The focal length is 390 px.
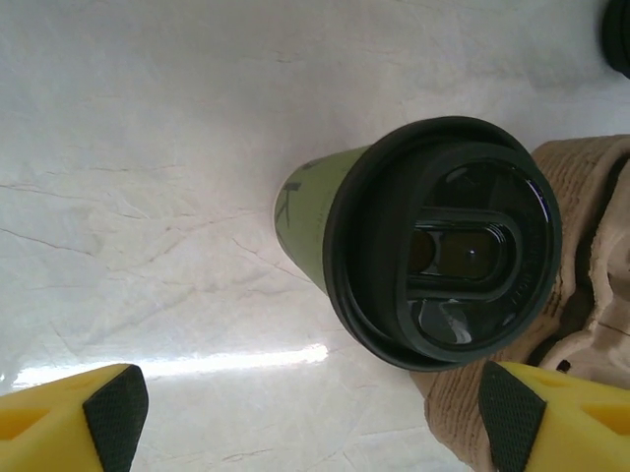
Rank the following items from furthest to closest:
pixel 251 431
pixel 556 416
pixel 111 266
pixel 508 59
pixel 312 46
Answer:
pixel 508 59
pixel 251 431
pixel 312 46
pixel 111 266
pixel 556 416

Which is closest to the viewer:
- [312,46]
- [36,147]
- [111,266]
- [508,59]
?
[36,147]

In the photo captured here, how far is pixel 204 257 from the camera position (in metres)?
0.212

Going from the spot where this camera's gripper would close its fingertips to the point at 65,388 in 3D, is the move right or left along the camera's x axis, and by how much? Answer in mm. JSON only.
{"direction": "left", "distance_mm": 49}

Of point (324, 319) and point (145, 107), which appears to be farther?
point (324, 319)

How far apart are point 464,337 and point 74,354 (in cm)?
18.4

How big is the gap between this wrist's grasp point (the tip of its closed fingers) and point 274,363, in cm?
15.5

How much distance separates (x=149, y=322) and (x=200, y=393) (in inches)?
2.13

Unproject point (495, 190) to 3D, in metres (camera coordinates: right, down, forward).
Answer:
(0.059, -0.015, 0.122)

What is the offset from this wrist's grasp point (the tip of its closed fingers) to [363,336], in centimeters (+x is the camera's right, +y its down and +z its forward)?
(1.7, -0.3, 3.4)

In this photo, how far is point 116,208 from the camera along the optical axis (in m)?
0.191

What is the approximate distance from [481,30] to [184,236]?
9.40 inches

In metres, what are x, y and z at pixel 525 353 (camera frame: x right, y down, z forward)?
(0.112, 0.060, 0.198)

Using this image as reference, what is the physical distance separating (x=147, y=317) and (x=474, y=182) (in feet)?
0.567

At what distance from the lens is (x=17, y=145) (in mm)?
170

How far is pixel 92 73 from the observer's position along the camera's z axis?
0.177 meters

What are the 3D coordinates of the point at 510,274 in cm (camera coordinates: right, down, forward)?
(6.6, 1.2, 12.6)

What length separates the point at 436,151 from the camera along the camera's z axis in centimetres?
11.5

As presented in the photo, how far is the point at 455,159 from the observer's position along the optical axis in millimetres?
111

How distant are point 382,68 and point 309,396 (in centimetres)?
21.5

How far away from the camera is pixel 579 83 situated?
0.309 metres

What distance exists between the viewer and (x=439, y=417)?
0.747ft

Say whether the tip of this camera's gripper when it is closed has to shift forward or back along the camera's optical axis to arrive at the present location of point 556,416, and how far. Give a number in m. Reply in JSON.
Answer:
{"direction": "back", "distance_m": 0.027}

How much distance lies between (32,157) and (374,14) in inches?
7.81

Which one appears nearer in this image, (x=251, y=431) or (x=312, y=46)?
(x=312, y=46)

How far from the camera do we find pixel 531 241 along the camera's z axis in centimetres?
12.9

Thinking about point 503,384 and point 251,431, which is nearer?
point 503,384
